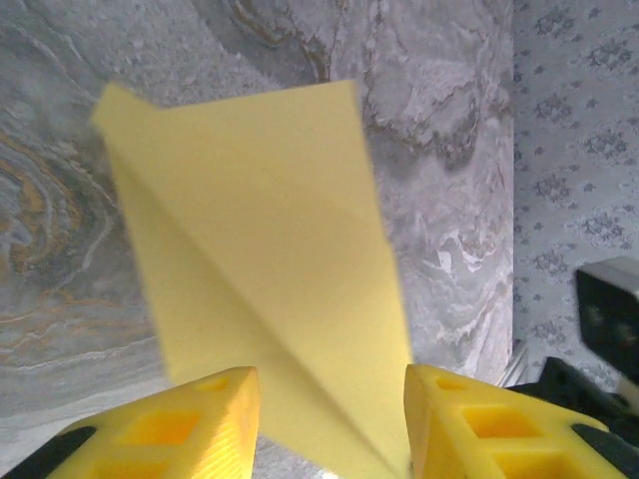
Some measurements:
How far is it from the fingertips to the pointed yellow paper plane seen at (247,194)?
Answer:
About 65 millimeters.
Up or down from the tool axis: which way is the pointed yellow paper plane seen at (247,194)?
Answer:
Up.
